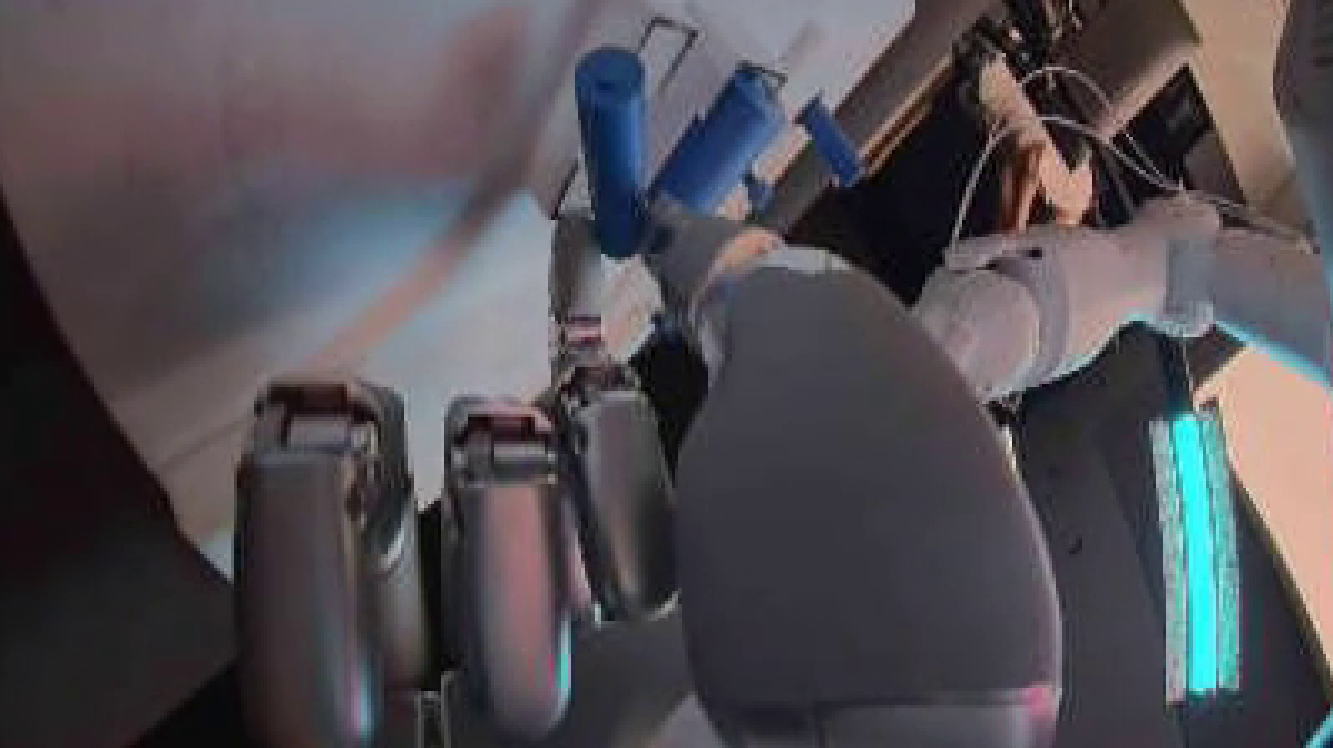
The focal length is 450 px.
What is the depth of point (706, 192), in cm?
13.6
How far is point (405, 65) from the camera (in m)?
0.067
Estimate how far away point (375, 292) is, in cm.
10.5
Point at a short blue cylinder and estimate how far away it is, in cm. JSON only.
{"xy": [716, 151], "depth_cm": 12.8}
